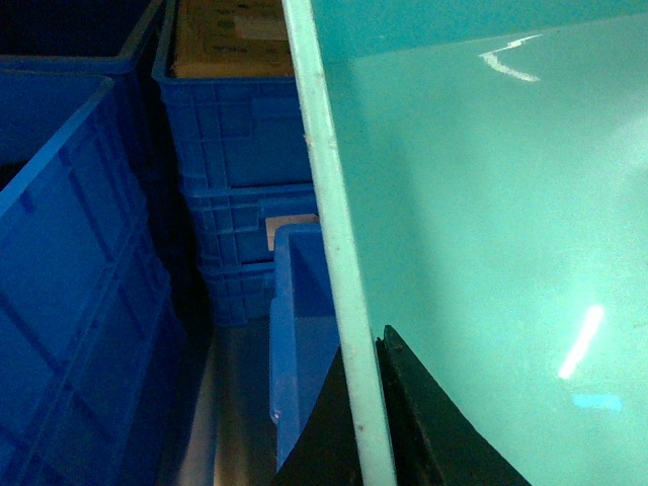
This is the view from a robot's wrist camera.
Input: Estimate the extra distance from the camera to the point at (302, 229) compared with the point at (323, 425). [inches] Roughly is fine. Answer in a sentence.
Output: Depth-wise, the point at (302, 229) exceeds the point at (323, 425) by 17 inches.
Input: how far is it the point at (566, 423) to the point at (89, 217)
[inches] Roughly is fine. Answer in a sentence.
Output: Measured in 3D, the distance from the point at (566, 423) to the point at (89, 217) is 17 inches.
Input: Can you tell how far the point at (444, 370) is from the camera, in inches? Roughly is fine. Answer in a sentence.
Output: Along the camera's viewing axis, the point at (444, 370) is 6 inches out.
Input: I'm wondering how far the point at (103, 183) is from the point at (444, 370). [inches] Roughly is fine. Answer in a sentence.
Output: The segment joining the point at (444, 370) and the point at (103, 183) has a length of 17 inches.
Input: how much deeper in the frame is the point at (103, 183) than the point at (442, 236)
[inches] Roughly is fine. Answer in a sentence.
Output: The camera's distance to the point at (103, 183) is greater than its distance to the point at (442, 236) by 12 inches.
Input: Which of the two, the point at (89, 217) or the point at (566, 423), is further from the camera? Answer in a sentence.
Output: In this photo, of the point at (89, 217) and the point at (566, 423), the more distant one is the point at (89, 217).
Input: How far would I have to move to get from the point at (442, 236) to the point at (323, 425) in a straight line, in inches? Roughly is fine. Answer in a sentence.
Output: The direct distance between the point at (442, 236) and the point at (323, 425) works out to 4 inches.
